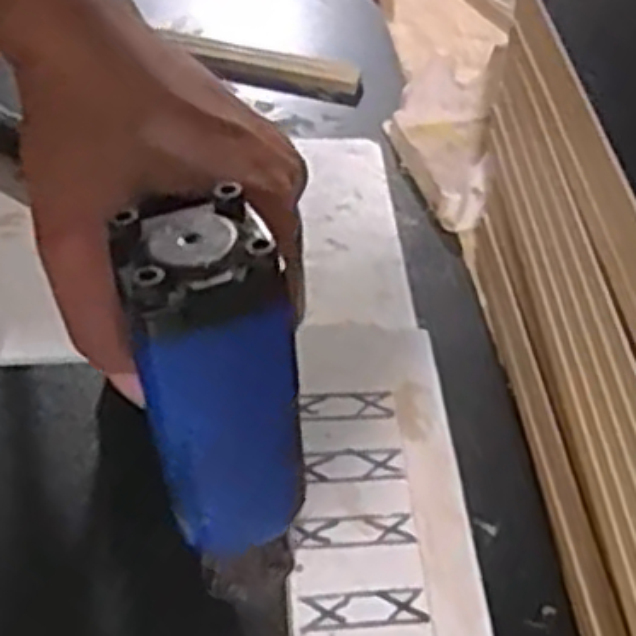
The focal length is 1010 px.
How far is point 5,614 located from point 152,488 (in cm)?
6.6

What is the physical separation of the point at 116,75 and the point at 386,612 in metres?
0.209

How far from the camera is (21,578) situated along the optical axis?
382 mm

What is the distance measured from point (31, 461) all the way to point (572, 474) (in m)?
0.217

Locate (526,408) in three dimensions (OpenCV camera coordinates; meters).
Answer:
(0.098, 0.042, 0.471)

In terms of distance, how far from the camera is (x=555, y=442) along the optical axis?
430 mm

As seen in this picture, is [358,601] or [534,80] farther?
[534,80]

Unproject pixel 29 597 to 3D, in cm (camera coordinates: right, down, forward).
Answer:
(-10.3, 10.0, 37.8)

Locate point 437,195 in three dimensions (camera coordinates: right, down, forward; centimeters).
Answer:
(7.2, -7.4, 60.0)

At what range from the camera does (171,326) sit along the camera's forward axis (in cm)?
24.6

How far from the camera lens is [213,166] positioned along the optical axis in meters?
0.283

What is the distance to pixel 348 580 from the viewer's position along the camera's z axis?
0.375m

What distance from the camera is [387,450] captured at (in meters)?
0.415

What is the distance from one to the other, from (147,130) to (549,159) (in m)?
0.193

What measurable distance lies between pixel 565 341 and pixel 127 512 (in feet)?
0.605

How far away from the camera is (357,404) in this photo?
432 mm

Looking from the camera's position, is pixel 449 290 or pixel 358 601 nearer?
pixel 358 601

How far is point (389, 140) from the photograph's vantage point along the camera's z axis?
0.643 m

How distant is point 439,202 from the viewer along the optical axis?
599mm

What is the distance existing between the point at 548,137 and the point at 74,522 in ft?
0.796

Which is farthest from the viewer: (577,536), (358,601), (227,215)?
(577,536)

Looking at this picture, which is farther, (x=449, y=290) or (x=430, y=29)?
(x=430, y=29)

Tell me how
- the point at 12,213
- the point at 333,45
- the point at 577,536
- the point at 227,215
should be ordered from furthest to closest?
the point at 333,45 → the point at 12,213 → the point at 577,536 → the point at 227,215
